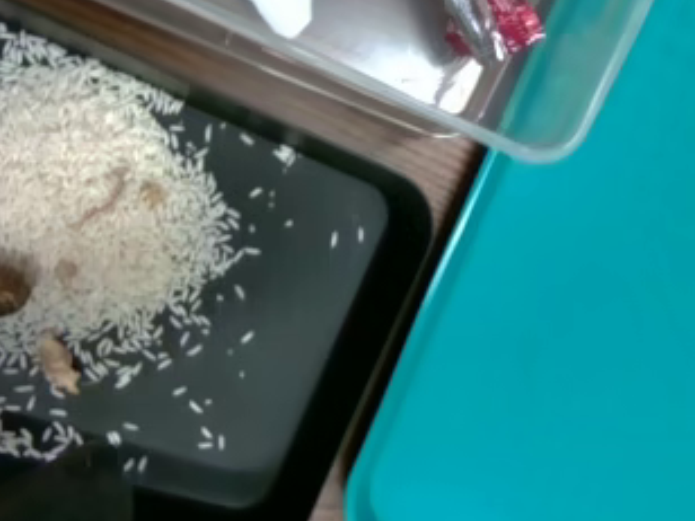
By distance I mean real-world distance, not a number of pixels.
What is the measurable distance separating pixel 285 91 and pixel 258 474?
17.7 centimetres

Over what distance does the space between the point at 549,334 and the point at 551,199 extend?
0.233 ft

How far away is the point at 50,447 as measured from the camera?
34.1cm

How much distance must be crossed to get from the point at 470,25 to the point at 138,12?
134mm

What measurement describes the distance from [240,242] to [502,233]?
0.12m

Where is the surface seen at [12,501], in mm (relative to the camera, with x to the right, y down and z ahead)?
(-33, 24, 83)

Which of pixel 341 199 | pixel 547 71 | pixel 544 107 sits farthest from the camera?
pixel 341 199

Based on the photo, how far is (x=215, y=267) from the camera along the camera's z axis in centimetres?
33.5

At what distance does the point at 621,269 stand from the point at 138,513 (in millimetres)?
258

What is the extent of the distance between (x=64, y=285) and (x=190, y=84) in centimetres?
9.7

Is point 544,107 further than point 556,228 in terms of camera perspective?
No

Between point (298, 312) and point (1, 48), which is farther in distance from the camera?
point (298, 312)

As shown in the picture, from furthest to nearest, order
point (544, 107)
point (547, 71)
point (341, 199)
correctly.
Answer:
point (341, 199) > point (547, 71) > point (544, 107)

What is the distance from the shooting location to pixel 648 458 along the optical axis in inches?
15.72

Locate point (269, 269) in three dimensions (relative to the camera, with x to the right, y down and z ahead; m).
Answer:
(-0.033, 0.004, 0.340)

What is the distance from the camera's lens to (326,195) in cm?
33.9

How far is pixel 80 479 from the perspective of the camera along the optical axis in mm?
92

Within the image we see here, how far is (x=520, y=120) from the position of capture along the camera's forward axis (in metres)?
0.32

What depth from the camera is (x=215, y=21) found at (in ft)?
0.95

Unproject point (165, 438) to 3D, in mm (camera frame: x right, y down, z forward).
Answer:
(-78, 79, 348)

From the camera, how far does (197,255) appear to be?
13.09 inches

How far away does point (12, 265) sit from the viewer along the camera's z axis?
31.9 cm

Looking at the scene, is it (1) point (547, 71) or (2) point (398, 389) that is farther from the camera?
(2) point (398, 389)
